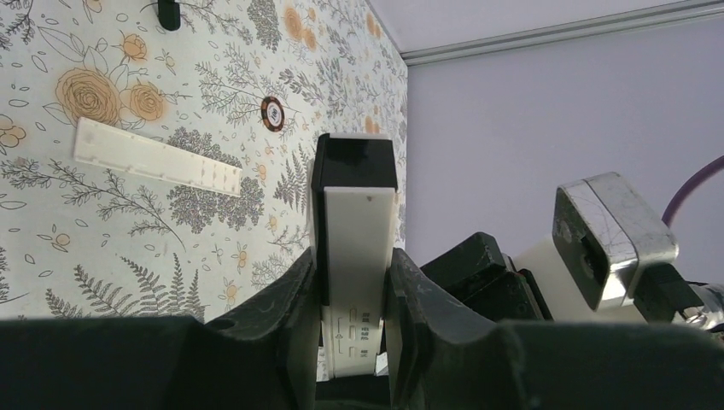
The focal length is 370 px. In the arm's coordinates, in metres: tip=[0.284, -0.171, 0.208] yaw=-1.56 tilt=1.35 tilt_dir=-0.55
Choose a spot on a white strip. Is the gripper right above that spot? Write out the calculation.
White strip: at (112, 149)
Going straight down, the gripper lands at: (65, 251)
Gap right in the image ≈ 0.021 m
Gap up in the image ≈ 0.070 m
Image right, in the arm's axes = (cos(yaw), sin(yaw)) = (cos(-1.56), sin(-1.56)) = (0.011, -1.000)
Image up, in the arm's axes = (-sin(yaw), cos(yaw)) = (1.000, 0.011)
Move = gap right * image right + gap up * image up = 0.021 * (0.011, -1.000) + 0.070 * (1.000, 0.011) = (0.070, -0.020) m
New position = tip + move = (0.284, -0.171) + (0.070, -0.020) = (0.354, -0.191) m
Length of the move = sqrt(0.070^2 + (-0.020)^2) = 0.073 m
Lined up (within 0.02 m)? 0.073 >= 0.02, so no
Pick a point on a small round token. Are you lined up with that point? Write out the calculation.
Small round token: at (272, 111)
Going straight down, the gripper lands at: (65, 251)
Gap right in the image ≈ 0.194 m
Gap up in the image ≈ 0.156 m
Image right, in the arm's axes = (cos(yaw), sin(yaw)) = (cos(-1.56), sin(-1.56)) = (0.011, -1.000)
Image up, in the arm's axes = (-sin(yaw), cos(yaw)) = (1.000, 0.011)
Move = gap right * image right + gap up * image up = 0.194 * (0.011, -1.000) + 0.156 * (1.000, 0.011) = (0.158, -0.192) m
New position = tip + move = (0.284, -0.171) + (0.158, -0.192) = (0.442, -0.363) m
Length of the move = sqrt(0.158^2 + (-0.192)^2) = 0.249 m
Lined up (within 0.02 m)? 0.249 >= 0.02, so no
